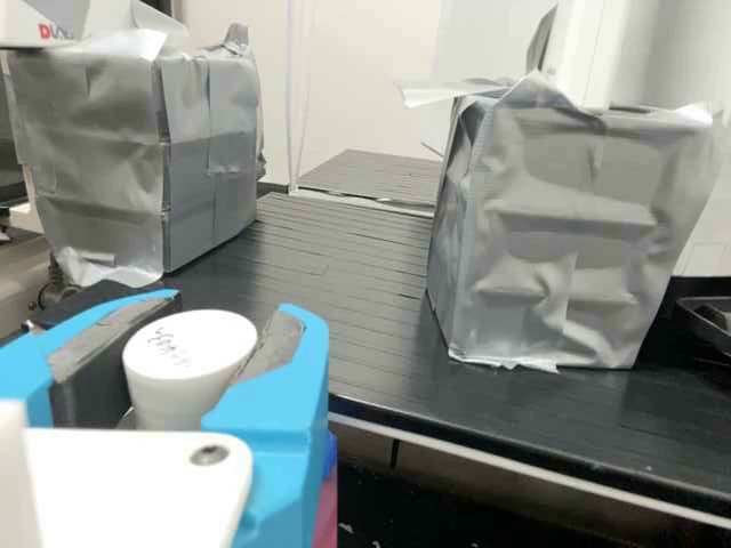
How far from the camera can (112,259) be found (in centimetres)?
28.2

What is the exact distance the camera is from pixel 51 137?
0.264 meters

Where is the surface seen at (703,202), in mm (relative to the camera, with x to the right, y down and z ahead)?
(133, -28, 201)

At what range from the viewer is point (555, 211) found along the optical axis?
204mm

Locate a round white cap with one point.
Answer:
[186, 357]

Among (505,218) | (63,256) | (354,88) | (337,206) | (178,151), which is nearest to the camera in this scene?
(505,218)

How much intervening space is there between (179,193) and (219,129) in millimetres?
49

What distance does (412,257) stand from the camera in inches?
13.43

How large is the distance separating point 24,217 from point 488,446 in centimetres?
30.7

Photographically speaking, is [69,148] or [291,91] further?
[291,91]

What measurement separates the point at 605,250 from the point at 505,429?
0.087 metres

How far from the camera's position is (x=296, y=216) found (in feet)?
1.309

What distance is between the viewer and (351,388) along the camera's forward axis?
20.3 cm

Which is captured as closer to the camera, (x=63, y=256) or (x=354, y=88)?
(x=63, y=256)

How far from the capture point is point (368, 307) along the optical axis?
10.59 inches

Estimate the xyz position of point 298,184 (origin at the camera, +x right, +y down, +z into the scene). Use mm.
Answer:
(-72, -91, 502)

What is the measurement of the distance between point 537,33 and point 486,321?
14.4cm

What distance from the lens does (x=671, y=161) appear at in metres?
0.195
